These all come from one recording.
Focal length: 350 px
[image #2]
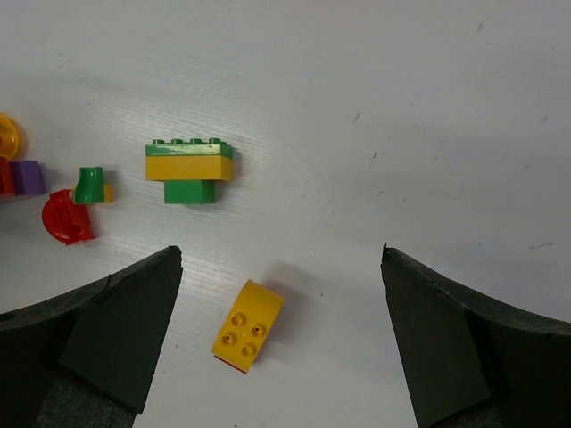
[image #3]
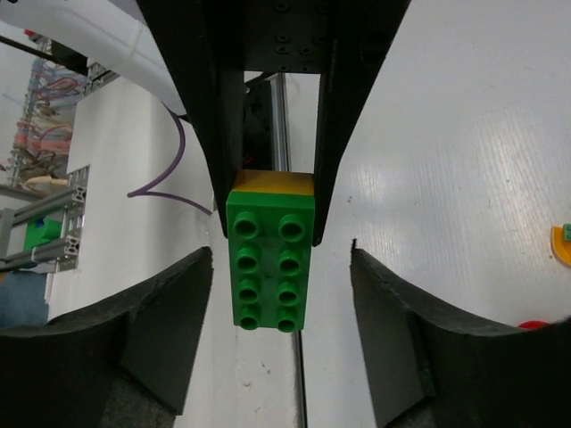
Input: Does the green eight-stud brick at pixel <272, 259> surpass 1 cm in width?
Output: yes
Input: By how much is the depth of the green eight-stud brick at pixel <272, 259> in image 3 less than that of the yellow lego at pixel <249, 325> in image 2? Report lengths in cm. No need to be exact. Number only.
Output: 12
